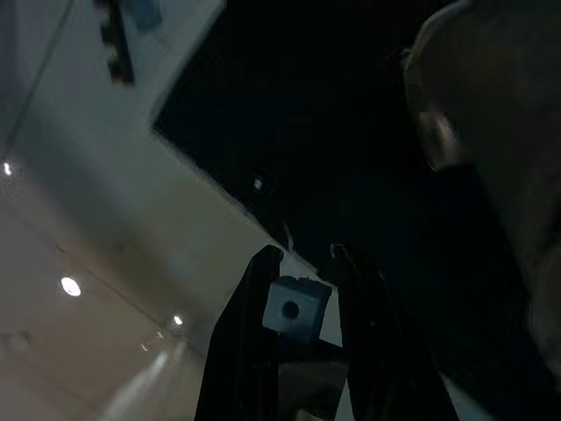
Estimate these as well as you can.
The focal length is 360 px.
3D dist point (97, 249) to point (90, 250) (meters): 0.020
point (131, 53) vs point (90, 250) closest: point (131, 53)
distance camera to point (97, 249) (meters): 0.858
